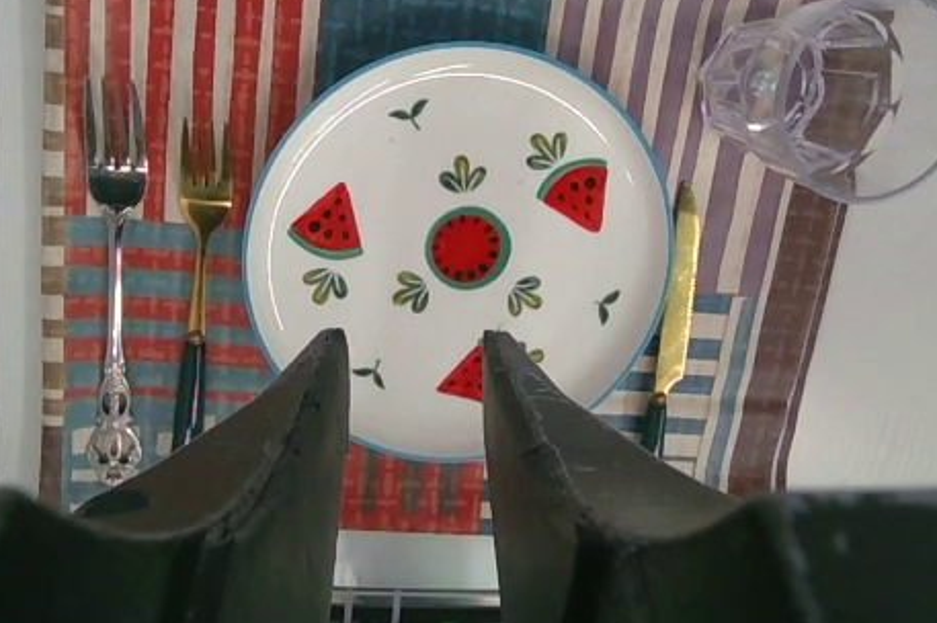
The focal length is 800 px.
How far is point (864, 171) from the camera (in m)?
0.342
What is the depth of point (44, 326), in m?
0.371
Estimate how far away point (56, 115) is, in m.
0.347
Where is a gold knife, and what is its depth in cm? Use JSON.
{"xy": [675, 330], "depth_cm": 41.9}
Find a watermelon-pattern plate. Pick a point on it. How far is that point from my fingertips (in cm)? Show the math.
Where the fingertips would meet: at (412, 349), depth ≈ 14.9 cm
Watermelon-pattern plate: at (466, 191), depth ≈ 38.2 cm
Forward = object depth - fingertip depth = 38.2 - 14.9 = 23.3 cm
Right of the fingertips ≈ 2.2 cm
Down from the fingertips ≈ -4.6 cm
Total distance = sqrt(forward^2 + right^2 + down^2) = sqrt(23.3^2 + 2.2^2 + (-4.6)^2) = 23.9 cm
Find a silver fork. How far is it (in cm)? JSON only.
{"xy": [115, 146], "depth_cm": 35.8}
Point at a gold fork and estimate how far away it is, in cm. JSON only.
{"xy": [206, 185], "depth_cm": 36.8}
